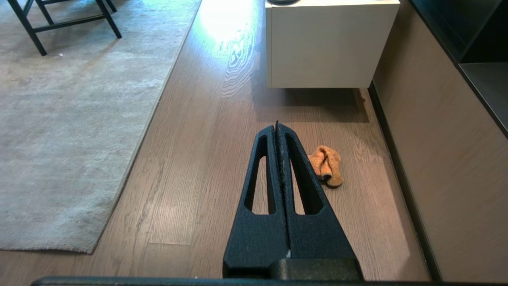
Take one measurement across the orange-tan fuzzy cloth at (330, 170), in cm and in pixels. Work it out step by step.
Real span ≈ 13.9 cm
Opposite edges: (318, 146), (338, 186)
Apparent span = √((338 - 318)² + (186 - 146)²) = 45 px
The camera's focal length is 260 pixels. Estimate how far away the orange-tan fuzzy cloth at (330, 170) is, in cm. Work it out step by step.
Distance = focal length · real span / apparent span = 260 · 13.9 / 45 = 80.3 cm
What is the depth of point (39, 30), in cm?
130.7
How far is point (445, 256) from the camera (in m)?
0.58
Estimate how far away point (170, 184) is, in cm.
85.3
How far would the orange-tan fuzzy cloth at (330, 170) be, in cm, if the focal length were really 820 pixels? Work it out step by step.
Distance = focal length · real span / apparent span = 820 · 13.9 / 45 = 253.3 cm
